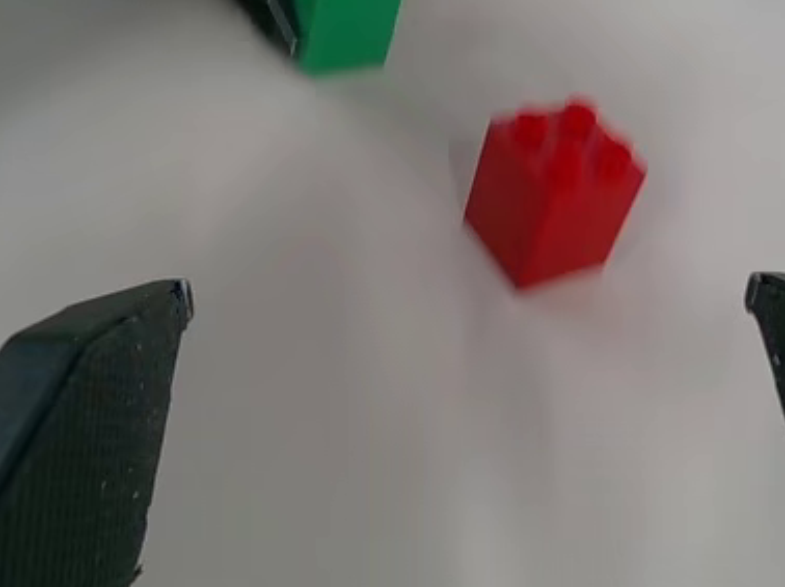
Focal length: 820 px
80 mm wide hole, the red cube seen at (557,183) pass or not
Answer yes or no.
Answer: Yes.
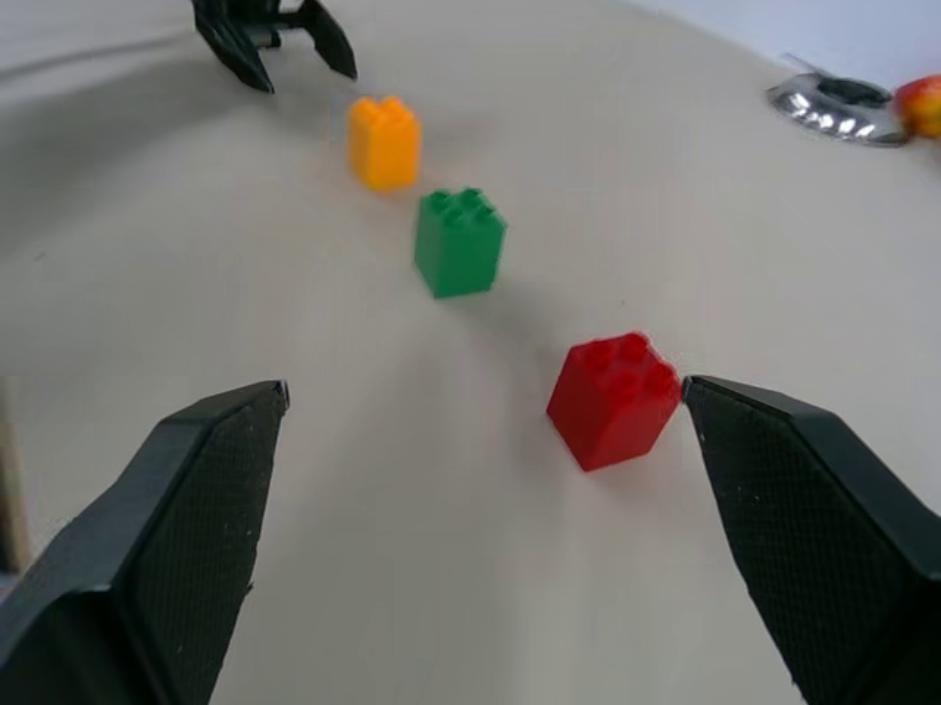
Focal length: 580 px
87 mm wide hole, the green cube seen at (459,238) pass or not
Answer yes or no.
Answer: Yes.
